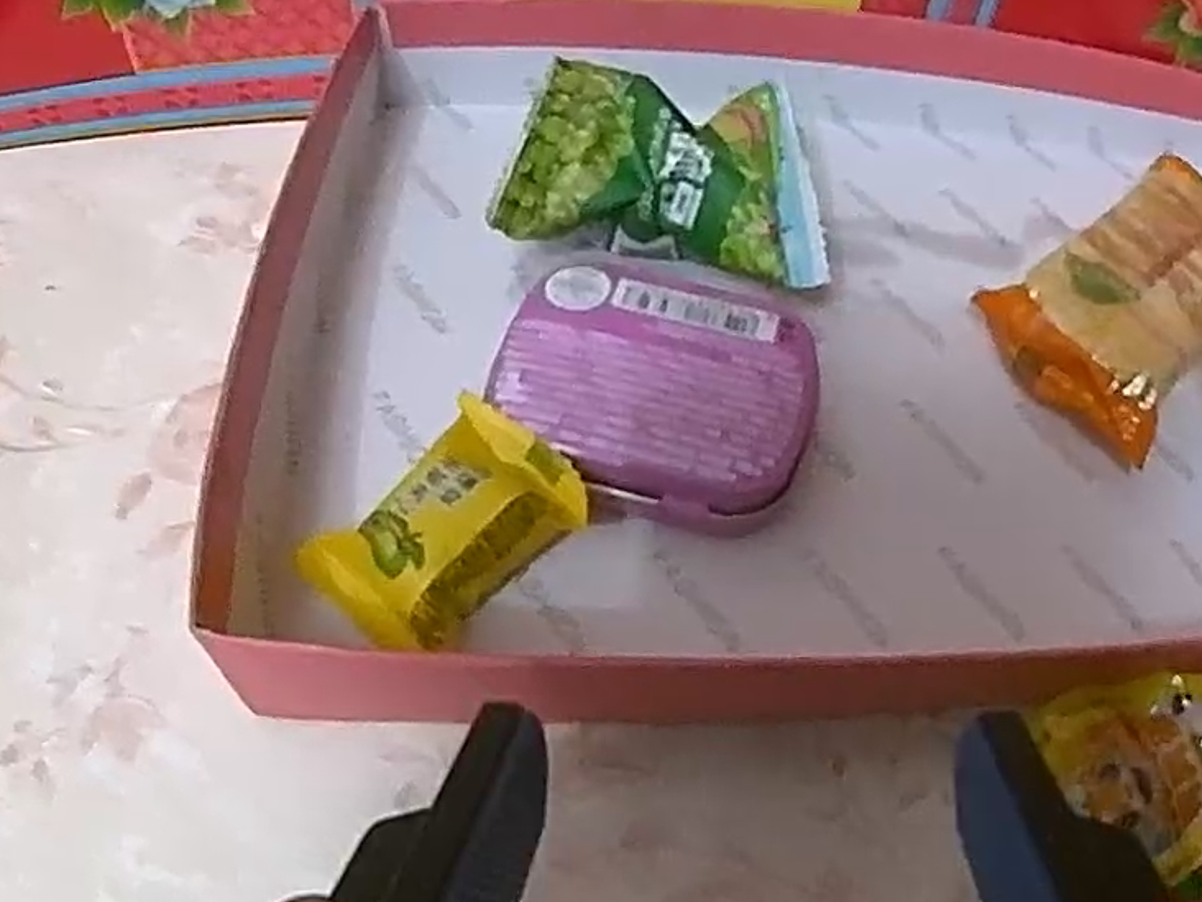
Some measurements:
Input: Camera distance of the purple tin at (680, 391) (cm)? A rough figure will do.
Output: About 18 centimetres.
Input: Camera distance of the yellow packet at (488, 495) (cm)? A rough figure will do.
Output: About 16 centimetres.
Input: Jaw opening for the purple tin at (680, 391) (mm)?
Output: About 59 millimetres.
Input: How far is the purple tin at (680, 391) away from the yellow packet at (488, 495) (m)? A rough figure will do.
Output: About 0.04 metres.
